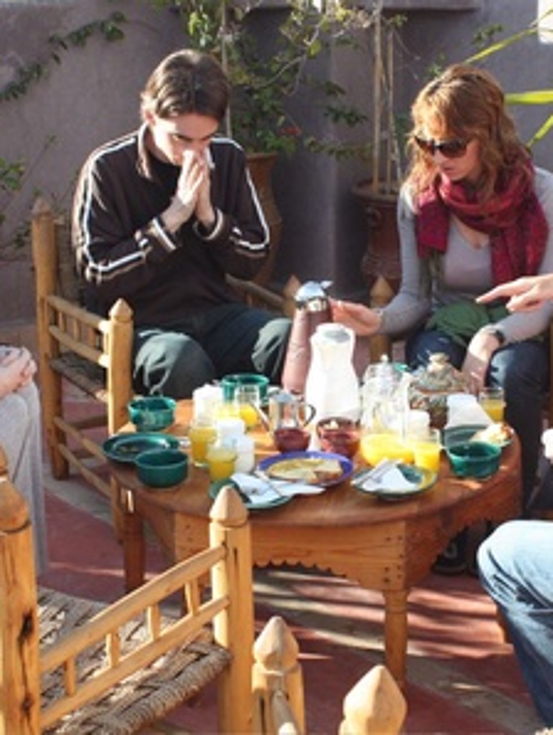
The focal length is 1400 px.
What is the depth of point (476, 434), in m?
3.37
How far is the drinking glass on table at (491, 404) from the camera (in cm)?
348.4
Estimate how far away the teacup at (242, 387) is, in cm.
356.7
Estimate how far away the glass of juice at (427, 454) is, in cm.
318.8
